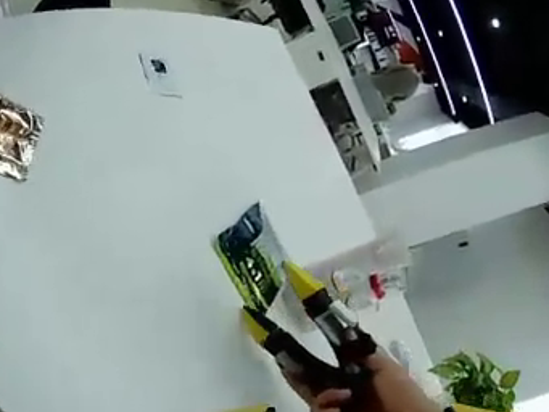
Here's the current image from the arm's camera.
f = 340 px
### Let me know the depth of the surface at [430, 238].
2.846 meters or so.

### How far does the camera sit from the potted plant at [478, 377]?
0.831 meters from the camera.

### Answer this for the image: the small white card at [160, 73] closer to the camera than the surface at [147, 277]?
No

